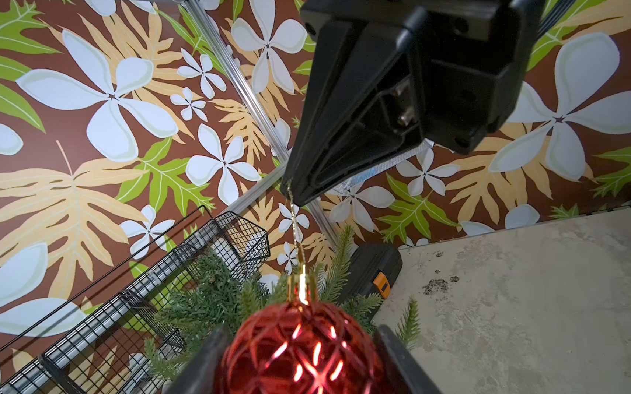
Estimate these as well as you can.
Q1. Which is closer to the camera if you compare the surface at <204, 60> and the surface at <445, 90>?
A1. the surface at <445, 90>

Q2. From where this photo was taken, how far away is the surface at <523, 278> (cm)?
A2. 49.8 cm

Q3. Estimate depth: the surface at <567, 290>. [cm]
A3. 44.0 cm

